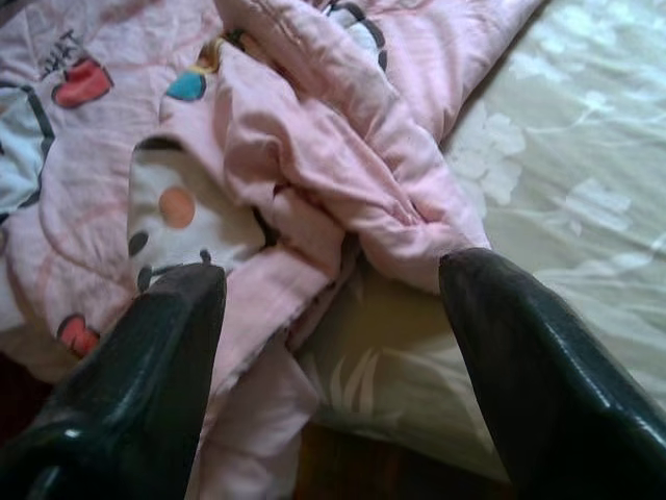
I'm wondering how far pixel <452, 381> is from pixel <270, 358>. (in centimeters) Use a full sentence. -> The vector from pixel <270, 358> to pixel <452, 381> has a length of 13 cm.
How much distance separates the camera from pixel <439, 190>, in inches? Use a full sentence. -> The distance from the camera to pixel <439, 190> is 12 in.
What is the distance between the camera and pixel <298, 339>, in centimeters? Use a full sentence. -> Measured from the camera, pixel <298, 339> is 29 cm away.
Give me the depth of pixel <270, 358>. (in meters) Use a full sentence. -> Pixel <270, 358> appears at a camera distance of 0.28 m.
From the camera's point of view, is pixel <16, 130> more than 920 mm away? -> No
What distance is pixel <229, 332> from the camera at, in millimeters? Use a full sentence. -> From the viewpoint of this photo, pixel <229, 332> is 252 mm away.
